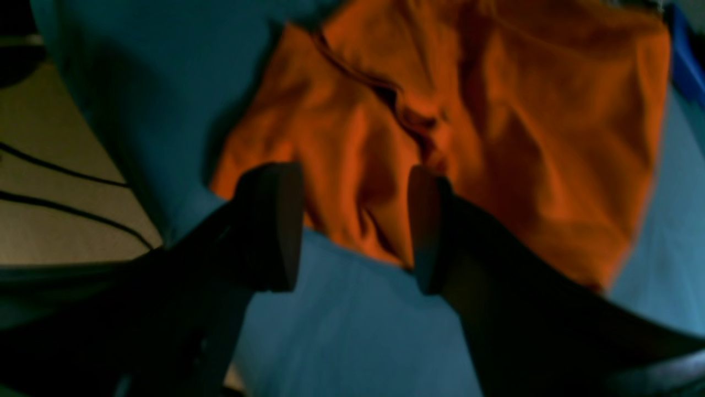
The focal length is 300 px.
Which lies at the greater depth: the spot seen at (495, 138) or point (327, 158)?
spot seen at (495, 138)
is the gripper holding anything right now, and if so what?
Nothing gripped, the jaws are open
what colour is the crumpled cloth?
Orange
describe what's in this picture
A dark two-fingered gripper is open over a rumpled orange cloth on a blue-grey surface, with black cables over a tan area at the left.
How distant is point (308, 371) from point (562, 144)? (in cm) Number only.
26.9
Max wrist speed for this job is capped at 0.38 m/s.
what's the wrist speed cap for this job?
The wrist speed is capped at 0.38 m/s.
How far would I have to move to get from the spot seen at (495, 138) to point (260, 23) in a straight line? (in cm) Number only.
20.6
Camera distance of point (68, 171)? (in cm) Number only.
81.7
